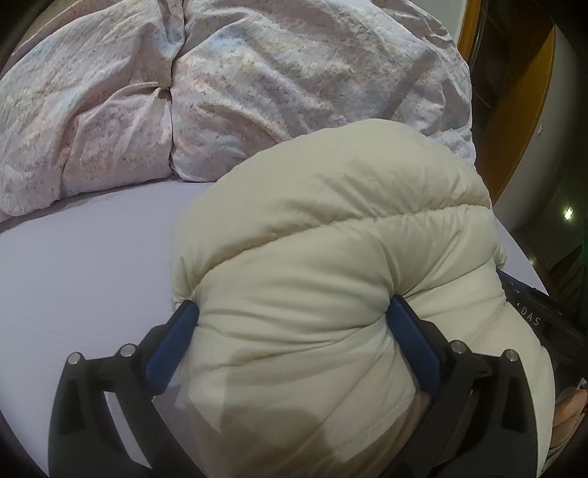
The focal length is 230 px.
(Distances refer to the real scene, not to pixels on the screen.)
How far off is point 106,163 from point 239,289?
221 mm

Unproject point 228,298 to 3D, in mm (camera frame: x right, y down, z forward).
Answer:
(-26, 23, 87)

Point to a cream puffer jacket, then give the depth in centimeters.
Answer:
(330, 220), 8.9 centimeters

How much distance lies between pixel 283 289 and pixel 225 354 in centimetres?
3.6

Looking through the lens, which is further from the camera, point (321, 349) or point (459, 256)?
point (459, 256)

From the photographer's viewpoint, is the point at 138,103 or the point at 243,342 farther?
the point at 138,103

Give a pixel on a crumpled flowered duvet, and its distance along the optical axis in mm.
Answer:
(257, 74), 185 mm

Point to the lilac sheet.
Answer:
(74, 276)

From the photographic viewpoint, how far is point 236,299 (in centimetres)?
8.5

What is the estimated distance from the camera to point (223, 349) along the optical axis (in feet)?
0.261

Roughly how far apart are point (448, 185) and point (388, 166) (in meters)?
0.043

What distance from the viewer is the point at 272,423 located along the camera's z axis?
0.218ft

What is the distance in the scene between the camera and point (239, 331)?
0.262 ft

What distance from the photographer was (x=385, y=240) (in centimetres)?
8.9

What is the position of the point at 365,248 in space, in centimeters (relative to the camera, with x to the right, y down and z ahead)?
(2.8, 0.3, 8.5)

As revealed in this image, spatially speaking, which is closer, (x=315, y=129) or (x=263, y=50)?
(x=263, y=50)

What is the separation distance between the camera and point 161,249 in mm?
140

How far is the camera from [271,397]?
71 mm

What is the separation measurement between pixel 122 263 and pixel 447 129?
0.501m

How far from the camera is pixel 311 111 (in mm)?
227
